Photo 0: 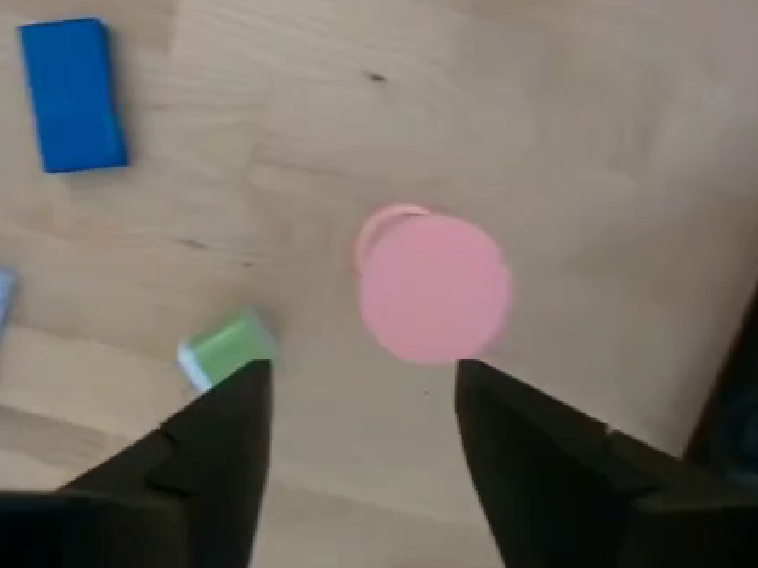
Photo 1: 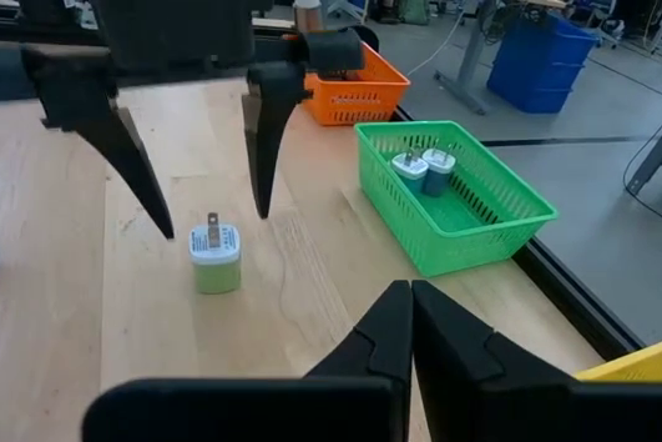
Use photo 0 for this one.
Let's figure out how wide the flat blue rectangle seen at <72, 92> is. To fit around the flat blue rectangle seen at <72, 92>, the fingers should spread 33 millimeters.
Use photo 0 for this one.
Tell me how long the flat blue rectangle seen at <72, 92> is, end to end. The estimate for the length of the flat blue rectangle seen at <72, 92> is 58 millimeters.
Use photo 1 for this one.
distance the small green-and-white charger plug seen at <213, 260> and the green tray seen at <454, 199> The real-world distance between the small green-and-white charger plug seen at <213, 260> and the green tray seen at <454, 199> is approximately 235 millimeters.
